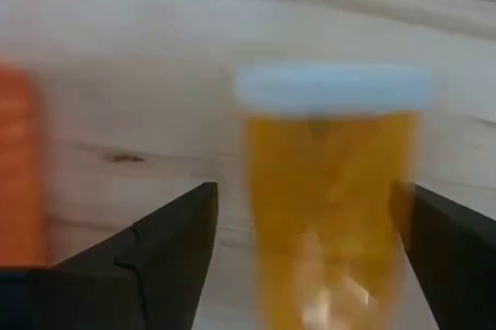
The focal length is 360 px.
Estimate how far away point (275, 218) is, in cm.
11.4
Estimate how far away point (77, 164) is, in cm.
11.1
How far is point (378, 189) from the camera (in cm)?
11.2
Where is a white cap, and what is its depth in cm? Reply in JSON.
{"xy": [298, 89], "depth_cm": 10.9}
